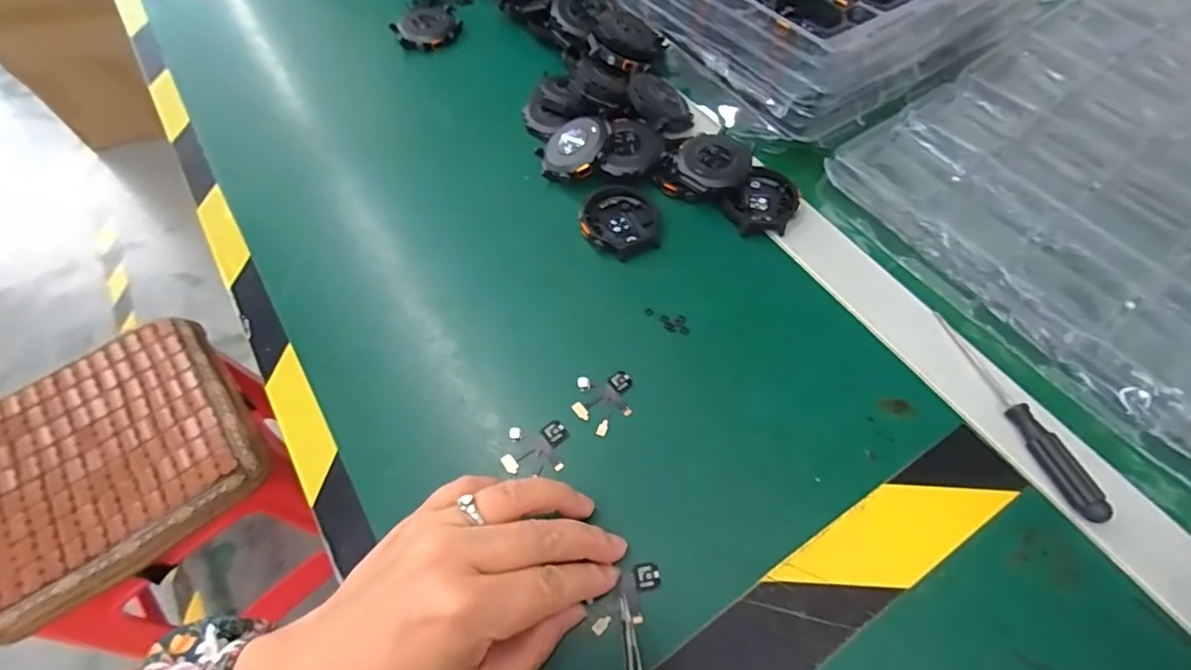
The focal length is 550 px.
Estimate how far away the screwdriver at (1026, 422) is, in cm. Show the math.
Edge pixels: (935, 312), (1105, 522)
Real size parallel to the image plane ≈ 14.0 cm
Size in the image = √((1105 − 935)² + (522 − 312)²) = 270 px
Distance = focal length × real size / size in the image = 550 × 14.0 / 270 = 28.5 cm
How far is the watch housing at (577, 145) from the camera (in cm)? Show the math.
Edge pixels: (536, 152), (602, 152)
Real size parallel to the image plane ≈ 4.5 cm
Size in the image = 602 − 536 = 66 px
Distance = focal length × real size / size in the image = 550 × 4.5 / 66 = 37.5 cm
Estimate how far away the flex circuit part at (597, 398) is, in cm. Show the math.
Edge pixels: (625, 372), (597, 436)
Real size parallel to the image plane ≈ 3.8 cm
Size in the image = √((625 − 597)² + (436 − 372)²) = 70 px
Distance = focal length × real size / size in the image = 550 × 3.8 / 70 = 29.9 cm
